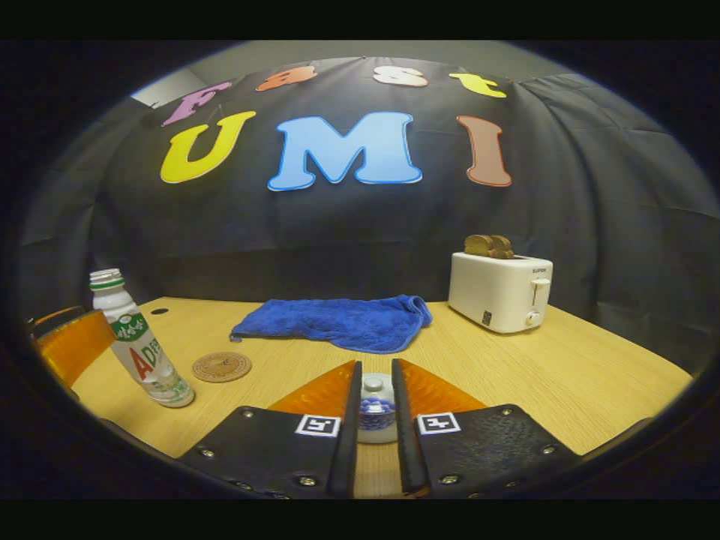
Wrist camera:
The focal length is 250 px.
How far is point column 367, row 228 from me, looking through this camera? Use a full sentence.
Relative to the camera, point column 367, row 228 sits at a depth of 23 in.
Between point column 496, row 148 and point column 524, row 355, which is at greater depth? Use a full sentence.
Comparing point column 524, row 355 and point column 496, row 148, the more distant object is point column 496, row 148.
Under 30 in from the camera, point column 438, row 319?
yes
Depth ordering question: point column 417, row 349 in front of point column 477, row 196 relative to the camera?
yes
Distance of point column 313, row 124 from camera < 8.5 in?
no
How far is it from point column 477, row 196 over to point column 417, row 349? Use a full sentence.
The distance separating point column 477, row 196 and point column 417, row 349 is roughly 17 in.
